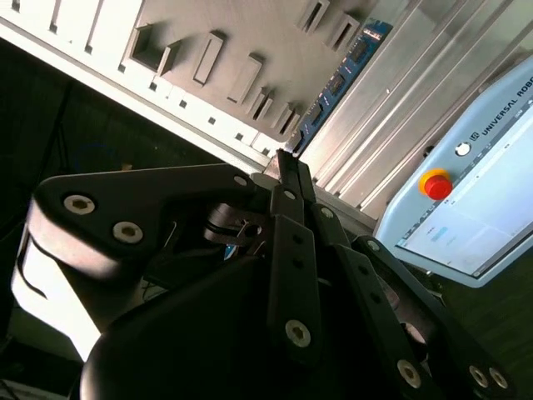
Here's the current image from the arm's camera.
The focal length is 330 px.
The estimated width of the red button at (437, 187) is 28 mm.
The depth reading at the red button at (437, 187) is 382 mm.
